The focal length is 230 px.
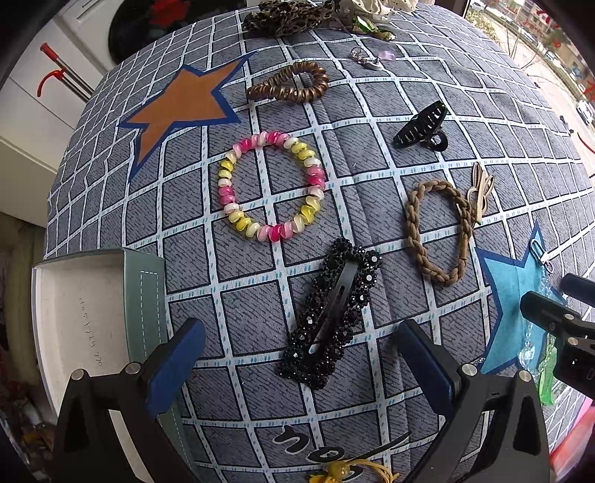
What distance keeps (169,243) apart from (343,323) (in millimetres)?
116

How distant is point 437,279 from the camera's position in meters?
0.108

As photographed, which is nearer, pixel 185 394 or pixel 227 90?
pixel 185 394

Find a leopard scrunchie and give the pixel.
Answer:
[286, 16]

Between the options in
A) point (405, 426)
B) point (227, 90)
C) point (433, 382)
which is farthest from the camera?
point (227, 90)

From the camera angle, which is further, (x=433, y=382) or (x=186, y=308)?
(x=186, y=308)

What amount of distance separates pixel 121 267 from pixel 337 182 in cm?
15.6

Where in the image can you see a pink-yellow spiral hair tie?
[271,185]

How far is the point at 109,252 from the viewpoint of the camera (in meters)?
0.101

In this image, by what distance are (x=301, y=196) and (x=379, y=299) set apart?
71mm

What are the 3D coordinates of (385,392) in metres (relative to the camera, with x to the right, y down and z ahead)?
(0.047, 0.077, 0.104)

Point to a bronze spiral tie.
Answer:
(290,84)

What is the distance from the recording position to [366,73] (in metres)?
0.139

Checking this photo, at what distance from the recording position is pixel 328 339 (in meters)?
0.110

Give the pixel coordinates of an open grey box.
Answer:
(93, 316)

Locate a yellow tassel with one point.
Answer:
[336, 470]

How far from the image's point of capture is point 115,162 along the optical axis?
6.07 inches

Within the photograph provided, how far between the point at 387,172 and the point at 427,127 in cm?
4.1

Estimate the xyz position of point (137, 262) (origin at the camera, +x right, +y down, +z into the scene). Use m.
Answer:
(-0.089, 0.005, 0.102)

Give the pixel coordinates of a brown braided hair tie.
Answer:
(437, 230)

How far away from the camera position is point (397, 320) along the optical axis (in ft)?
0.365

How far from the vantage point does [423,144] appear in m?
0.126

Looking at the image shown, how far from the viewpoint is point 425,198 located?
12.0cm
